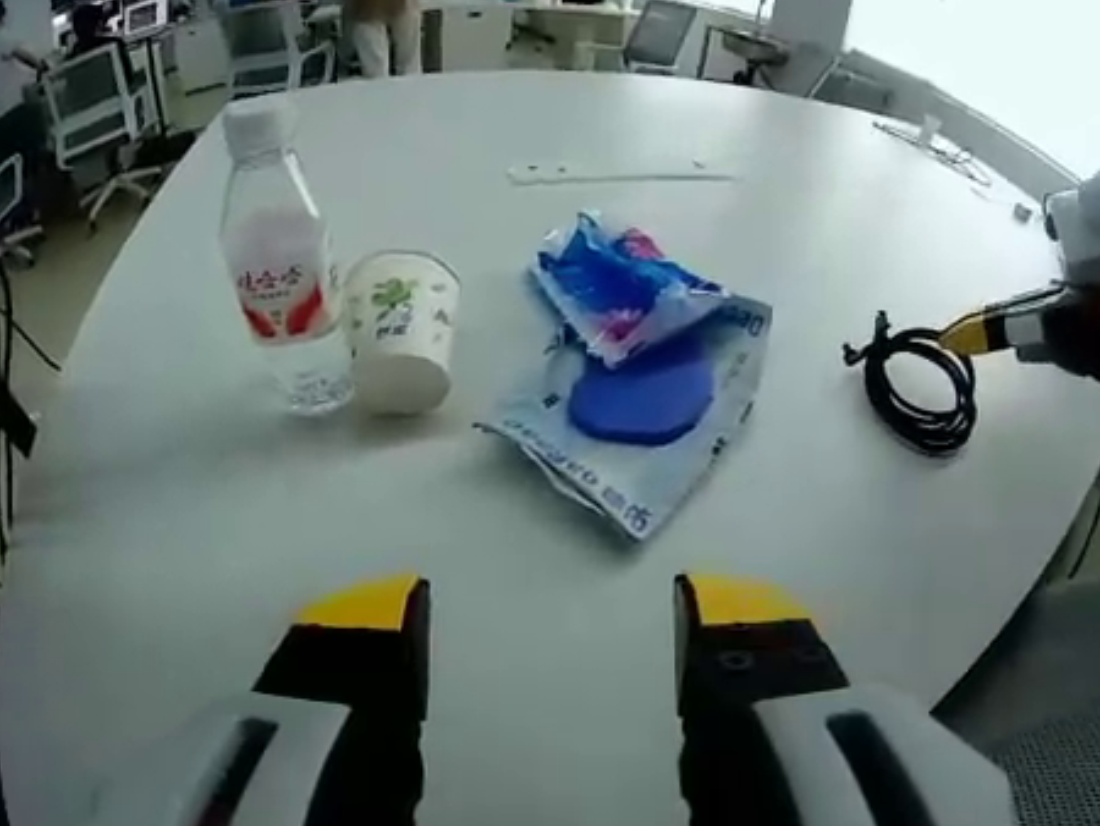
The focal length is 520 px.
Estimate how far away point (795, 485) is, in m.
0.271
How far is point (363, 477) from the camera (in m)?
0.252
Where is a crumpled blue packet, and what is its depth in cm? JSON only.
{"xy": [614, 279], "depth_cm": 34.3}
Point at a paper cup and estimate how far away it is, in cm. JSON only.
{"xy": [402, 333], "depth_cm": 25.8}
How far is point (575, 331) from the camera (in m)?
0.335
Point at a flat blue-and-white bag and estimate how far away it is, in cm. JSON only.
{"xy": [639, 411], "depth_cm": 29.1}
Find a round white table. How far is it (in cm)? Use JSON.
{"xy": [490, 580], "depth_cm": 22.0}
